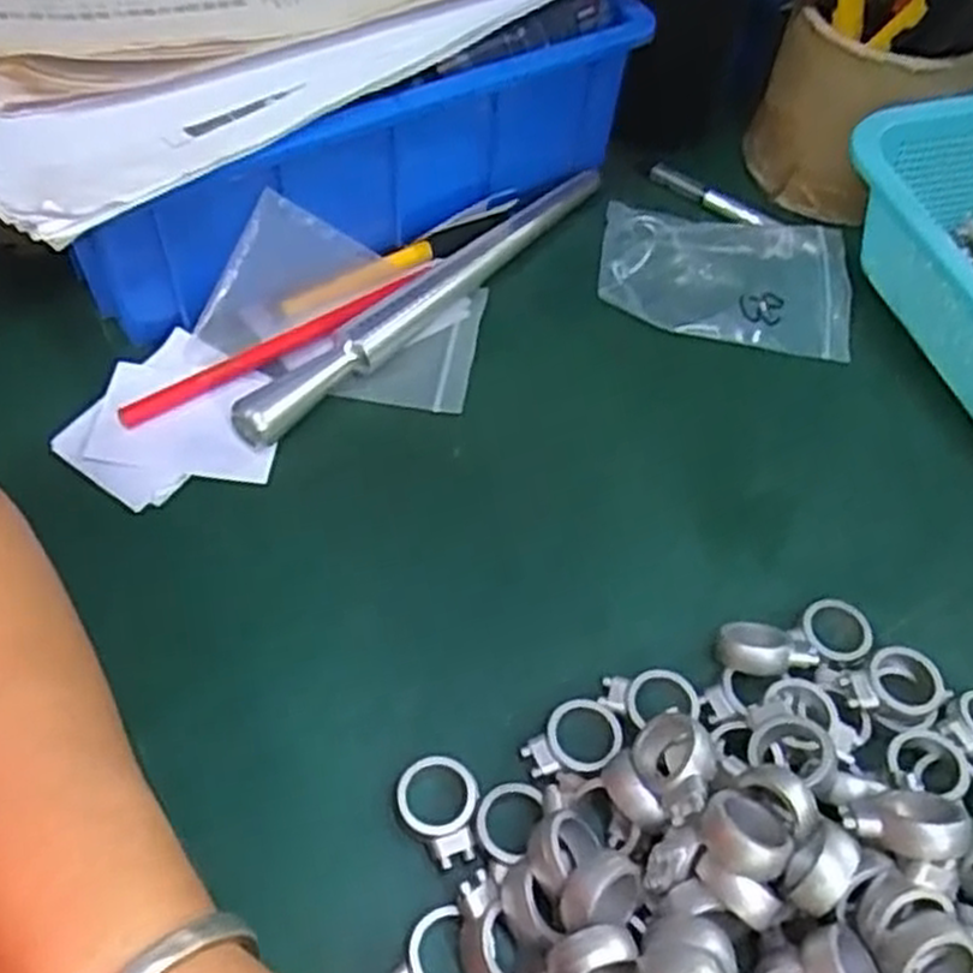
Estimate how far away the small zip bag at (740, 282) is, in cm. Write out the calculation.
Opposite edges: (599, 260), (852, 295)
True size ≈ 12.6 cm
Apparent size = sqrt((852 - 599)^2 + (295 - 260)^2) = 255 px
Focal length ≈ 930 px
Distance = focal length * true size / apparent size = 930 * 12.6 / 255 = 46.0 cm
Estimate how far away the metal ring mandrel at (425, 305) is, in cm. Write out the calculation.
Opposite edges: (238, 433), (599, 182)
True size ≈ 20.7 cm
Apparent size = sqrt((599 - 238)^2 + (433 - 182)^2) = 440 px
Distance = focal length * true size / apparent size = 930 * 20.7 / 440 = 43.8 cm
